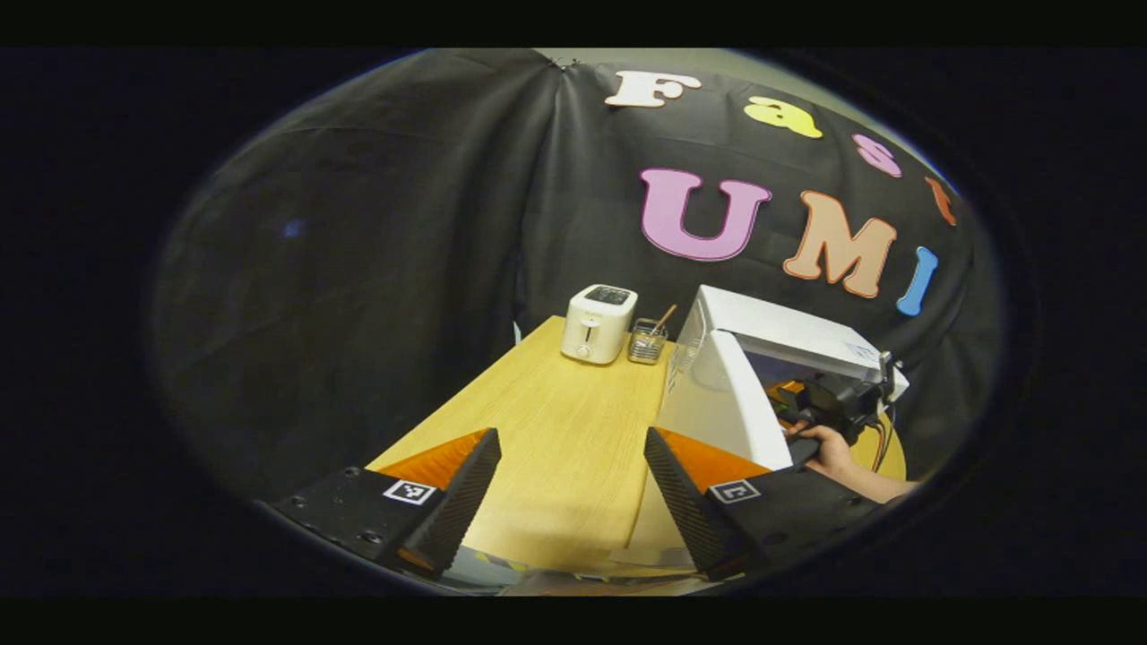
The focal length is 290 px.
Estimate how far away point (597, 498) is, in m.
0.30
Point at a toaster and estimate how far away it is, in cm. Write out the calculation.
Location: (598, 323)
Edges: (567, 314), (626, 332)
Size in pixels = sqrt((626 - 567)**2 + (332 - 314)**2) = 62 px
Real size ~ 12.6 cm
Depth = focal length * real size / size in pixels = 290 * 12.6 / 62 = 58.9 cm
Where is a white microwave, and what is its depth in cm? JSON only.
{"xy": [771, 336], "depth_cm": 31.1}
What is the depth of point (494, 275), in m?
0.71
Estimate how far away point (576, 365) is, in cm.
58.9
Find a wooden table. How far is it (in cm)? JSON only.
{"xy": [547, 421], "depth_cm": 42.2}
